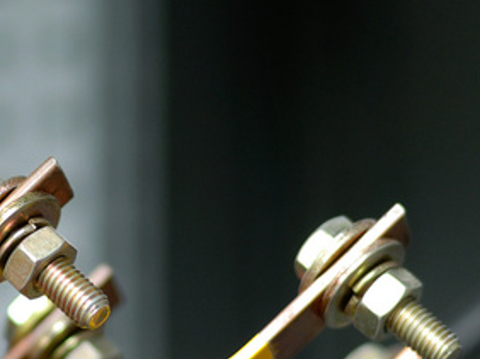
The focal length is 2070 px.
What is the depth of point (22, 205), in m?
0.48
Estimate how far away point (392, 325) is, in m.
0.49
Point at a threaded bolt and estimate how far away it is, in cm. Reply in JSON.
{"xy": [424, 334], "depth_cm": 49.5}
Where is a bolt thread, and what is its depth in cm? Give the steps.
Pixel: (74, 293)
Edge pixels: (46, 267), (104, 320)
Size in pixels = sqrt((104 - 46)^2 + (320 - 267)^2) = 79 px
Actual size ≈ 1.8 cm
Distance from the camera = focal length * actual size / size in pixels = 2070 * 1.8 / 79 = 47.2 cm
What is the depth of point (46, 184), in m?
0.48
